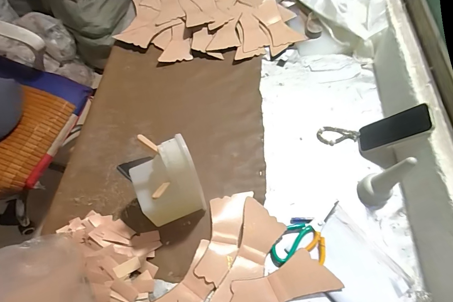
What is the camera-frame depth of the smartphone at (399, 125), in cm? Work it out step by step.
Edges: (358, 141), (430, 116)
True size across the view ≈ 18.2 cm
Size in the image = √((430 − 358)² + (141 − 116)²) = 76 px
Focal length ≈ 270 px
Distance = focal length × true size ÷ size in the image = 270 × 18.2 ÷ 76 = 64.7 cm
